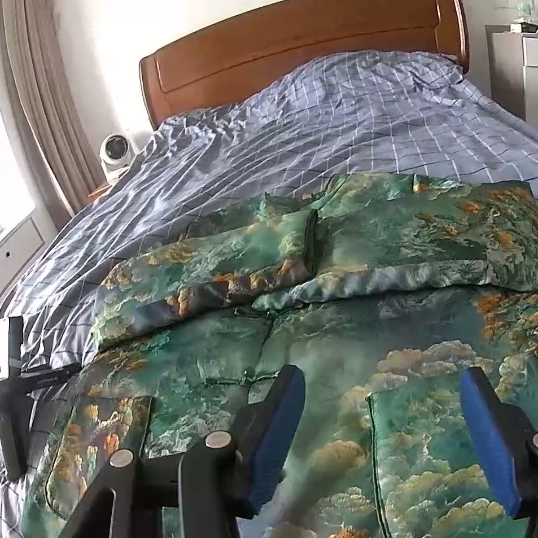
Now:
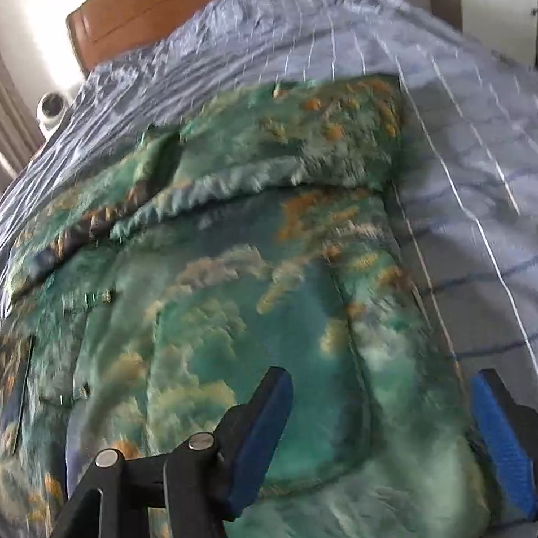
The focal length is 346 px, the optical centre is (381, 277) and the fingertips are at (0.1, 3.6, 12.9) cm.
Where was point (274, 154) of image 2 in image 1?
[458, 255]
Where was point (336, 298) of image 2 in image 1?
out of view
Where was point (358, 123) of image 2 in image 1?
[521, 232]
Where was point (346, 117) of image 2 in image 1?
[509, 225]
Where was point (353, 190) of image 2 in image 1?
[528, 294]
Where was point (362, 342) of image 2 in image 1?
out of view
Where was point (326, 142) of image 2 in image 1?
[501, 248]
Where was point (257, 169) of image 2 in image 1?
[447, 267]
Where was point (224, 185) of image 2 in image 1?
[411, 278]
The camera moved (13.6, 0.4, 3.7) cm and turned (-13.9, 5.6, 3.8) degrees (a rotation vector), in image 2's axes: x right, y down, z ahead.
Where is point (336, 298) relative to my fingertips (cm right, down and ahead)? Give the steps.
Match in image 1: out of view, so can't triangulate
Depth by eye ~ 20.7 cm
Right of the camera = (x - centre x) * depth / focal length = (336 - 381) * 20.7 / 346 = -2.7 cm
Down from the camera = (y - centre y) * depth / focal length = (298 - 277) * 20.7 / 346 = 1.3 cm
From the fingertips = (right, down, depth) - fingertips = (-2.7, 1.3, 20.7) - (0.1, 3.6, 12.9) = (-2.8, -2.3, 7.8) cm
Is that point where the fingertips would close? no
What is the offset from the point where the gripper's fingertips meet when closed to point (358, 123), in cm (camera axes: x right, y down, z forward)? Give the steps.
Match in image 1: (521, 232)
Lens distortion: too large to triangulate
Depth by eye ~ 30.8 cm
Right of the camera ~ -2.2 cm
Down from the camera ~ -14.8 cm
From the fingertips = (right, down, depth) - fingertips = (-2.2, -14.8, 30.8) - (0.1, 3.6, 12.9) = (-2.3, -18.4, 17.9) cm
Is that point where the fingertips would close? no
